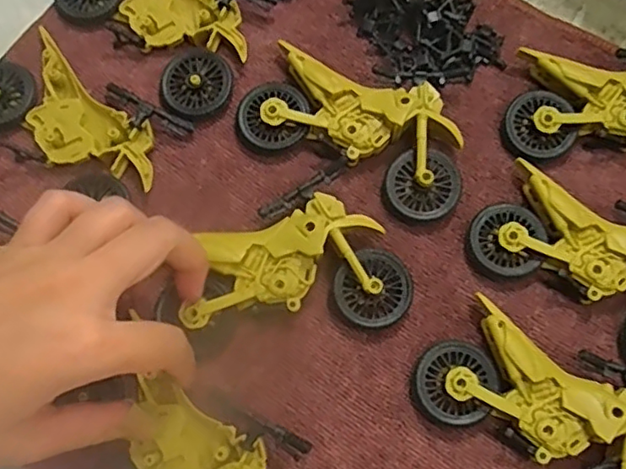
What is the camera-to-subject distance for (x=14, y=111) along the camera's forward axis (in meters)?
0.306

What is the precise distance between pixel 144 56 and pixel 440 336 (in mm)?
212

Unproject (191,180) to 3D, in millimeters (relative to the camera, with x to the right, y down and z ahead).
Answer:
(-62, -28, 305)

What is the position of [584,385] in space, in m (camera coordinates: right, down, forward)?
(0.120, 0.067, 0.265)

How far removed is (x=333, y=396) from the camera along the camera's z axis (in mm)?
276

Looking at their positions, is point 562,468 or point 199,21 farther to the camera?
point 199,21

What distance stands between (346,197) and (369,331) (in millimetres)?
68

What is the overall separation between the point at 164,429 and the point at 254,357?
0.165 feet

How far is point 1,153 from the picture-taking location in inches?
11.98

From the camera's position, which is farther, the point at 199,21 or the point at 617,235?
the point at 199,21

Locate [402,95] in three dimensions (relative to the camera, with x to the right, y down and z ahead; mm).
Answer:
(44, -69, 299)

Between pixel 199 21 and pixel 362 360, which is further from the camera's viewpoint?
pixel 199 21

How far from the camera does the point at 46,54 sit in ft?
1.020

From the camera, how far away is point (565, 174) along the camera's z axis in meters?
0.313

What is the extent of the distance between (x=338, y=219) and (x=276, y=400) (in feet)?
0.289

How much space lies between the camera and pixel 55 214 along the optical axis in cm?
23.7

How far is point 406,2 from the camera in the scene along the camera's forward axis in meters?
0.321

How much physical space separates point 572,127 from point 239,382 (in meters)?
0.209

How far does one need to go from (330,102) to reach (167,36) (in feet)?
0.317

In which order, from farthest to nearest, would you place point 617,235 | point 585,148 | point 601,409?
point 585,148, point 617,235, point 601,409

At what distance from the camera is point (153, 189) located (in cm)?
30.2

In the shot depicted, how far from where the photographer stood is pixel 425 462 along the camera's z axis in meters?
0.270

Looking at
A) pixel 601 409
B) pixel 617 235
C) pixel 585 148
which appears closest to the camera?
pixel 601 409
